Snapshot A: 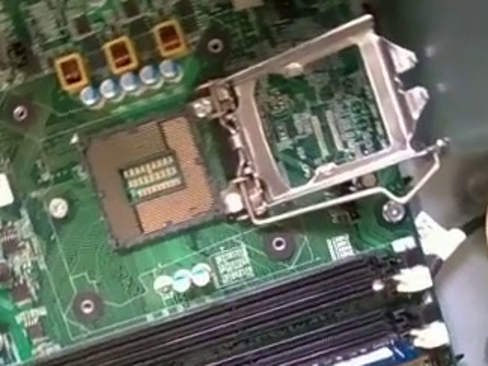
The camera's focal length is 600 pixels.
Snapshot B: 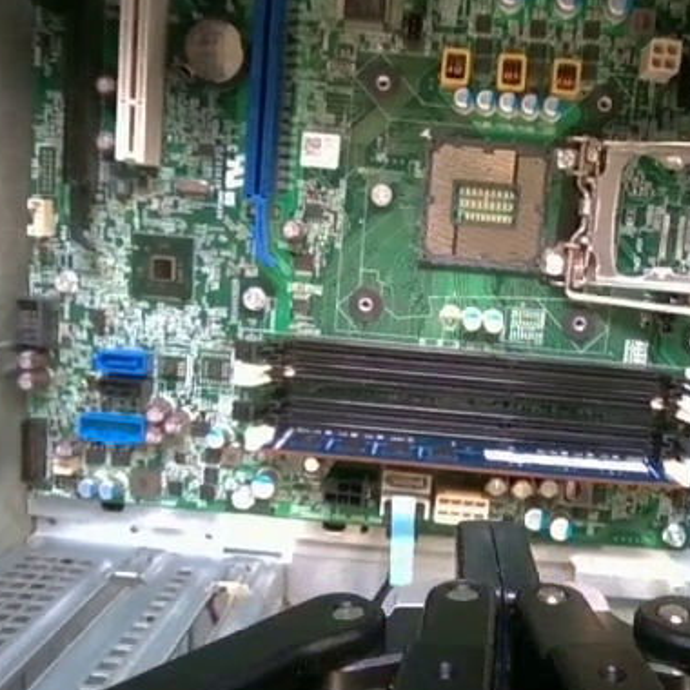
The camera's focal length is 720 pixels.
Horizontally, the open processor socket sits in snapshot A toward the left.
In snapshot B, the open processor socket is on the right.
